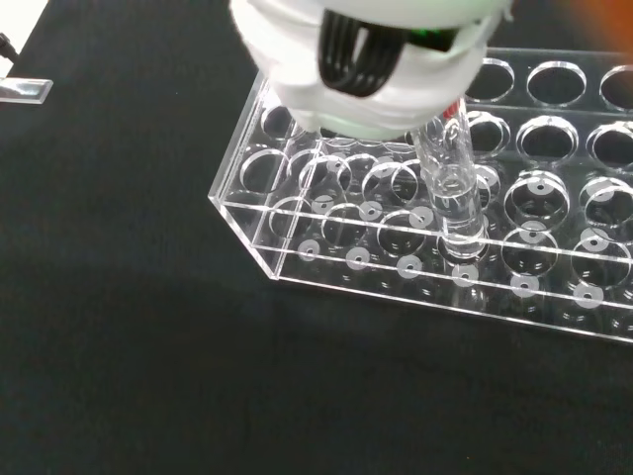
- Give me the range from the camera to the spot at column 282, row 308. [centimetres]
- 27.6 centimetres
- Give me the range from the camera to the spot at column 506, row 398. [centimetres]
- 23.6 centimetres
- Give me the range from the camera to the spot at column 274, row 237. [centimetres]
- 26.9 centimetres
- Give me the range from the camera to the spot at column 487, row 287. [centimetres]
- 25.6 centimetres
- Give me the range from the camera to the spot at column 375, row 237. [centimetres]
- 27.4 centimetres
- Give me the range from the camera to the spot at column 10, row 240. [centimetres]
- 33.3 centimetres
